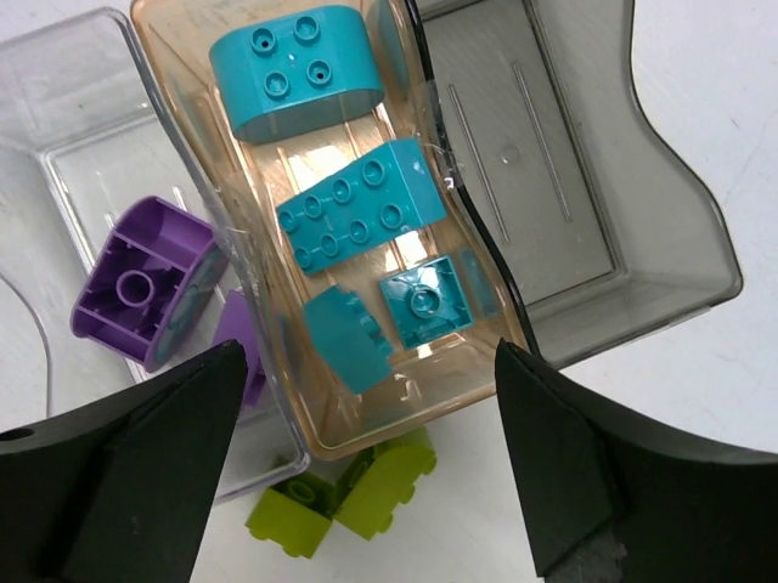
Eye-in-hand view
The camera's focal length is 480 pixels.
How far away from the fingertips is the purple lego at pixel 161,264? 8.8cm.
How far away from the fingertips is the cyan cube at pixel 298,73? 10.5cm.
